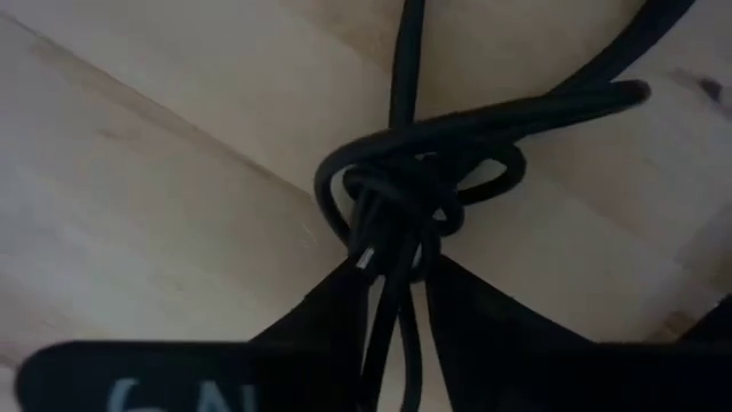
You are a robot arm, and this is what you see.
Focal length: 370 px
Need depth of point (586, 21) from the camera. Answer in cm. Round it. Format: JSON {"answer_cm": 11}
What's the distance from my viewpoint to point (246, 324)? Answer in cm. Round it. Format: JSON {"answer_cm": 14}
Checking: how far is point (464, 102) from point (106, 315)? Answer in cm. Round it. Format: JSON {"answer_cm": 15}
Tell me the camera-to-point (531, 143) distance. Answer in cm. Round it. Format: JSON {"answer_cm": 12}
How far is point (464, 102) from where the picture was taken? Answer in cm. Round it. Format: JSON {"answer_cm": 11}
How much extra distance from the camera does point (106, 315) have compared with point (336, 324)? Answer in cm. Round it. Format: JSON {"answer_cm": 8}
